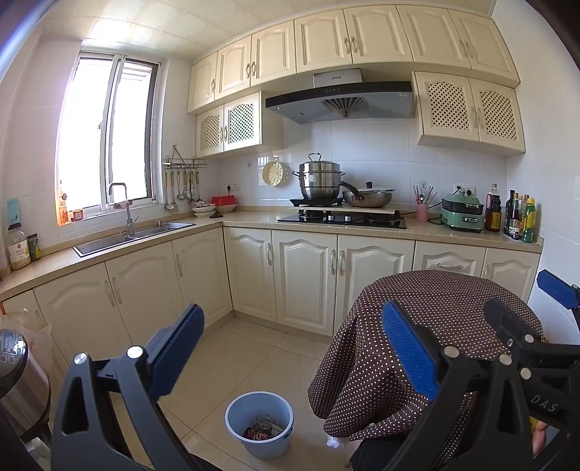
Query: What's the z-distance of the spot at pixel [280, 129] from the camera?
Result: 1.70m
Query: As seen in the photo, which lies farther from the camera: the brown polka-dot cloth at pixel [428, 301] or the light blue bin at pixel [259, 424]?
Result: the light blue bin
Query: Which one is deeper in the image, the spot at pixel [247, 304] or the spot at pixel [188, 263]?
Result: the spot at pixel [247, 304]
Query: distance camera the spot at pixel [186, 261]
Result: 1.24m
Query: Work out how far the spot at pixel [182, 98] is from the camera's viewpoint.
Result: 1.55m
Query: What's the distance from my viewpoint to the spot at pixel [247, 57]?
Result: 1.25m
Query: Can you tell how far the spot at pixel [332, 237] is from the camera?
Result: 1.16m
Query: Please compute the straight-line distance between the brown polka-dot cloth at pixel [428, 301] and the light blue bin at pixel [259, 424].
Result: 0.83m
